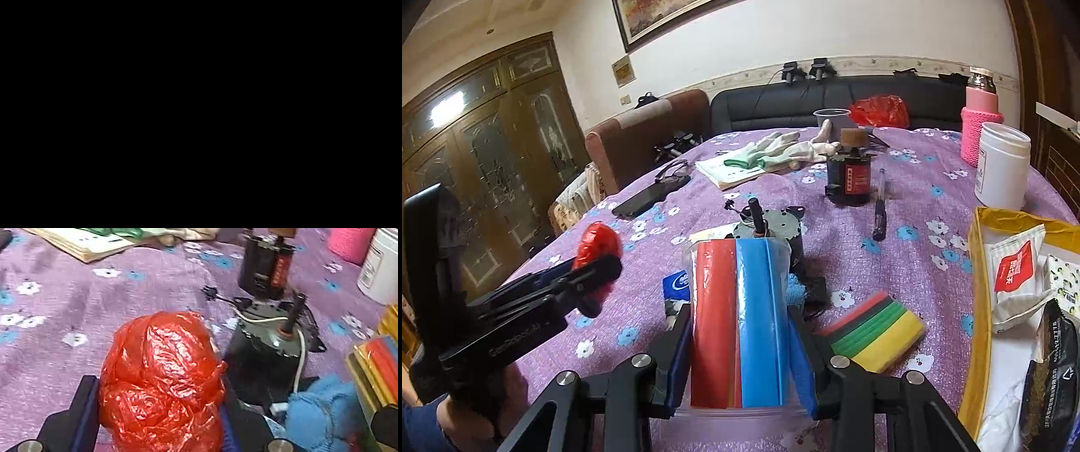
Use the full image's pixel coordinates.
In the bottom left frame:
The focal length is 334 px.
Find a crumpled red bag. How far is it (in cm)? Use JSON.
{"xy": [165, 410], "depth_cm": 9.6}
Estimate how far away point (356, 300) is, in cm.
40.4
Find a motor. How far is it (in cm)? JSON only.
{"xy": [268, 361], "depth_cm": 20.9}
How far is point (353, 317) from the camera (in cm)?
36.4
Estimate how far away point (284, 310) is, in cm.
24.6
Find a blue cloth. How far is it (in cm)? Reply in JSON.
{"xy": [317, 416], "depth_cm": 17.2}
